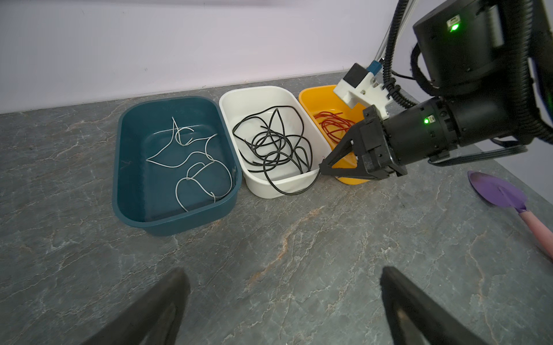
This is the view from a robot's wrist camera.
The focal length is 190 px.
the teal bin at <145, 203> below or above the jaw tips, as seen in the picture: Above.
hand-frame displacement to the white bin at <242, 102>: Left by 3.0 inches, up by 0.8 inches, forward by 15.3 inches.
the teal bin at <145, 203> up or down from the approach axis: Down.
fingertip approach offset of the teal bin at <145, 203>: 7.6 inches.
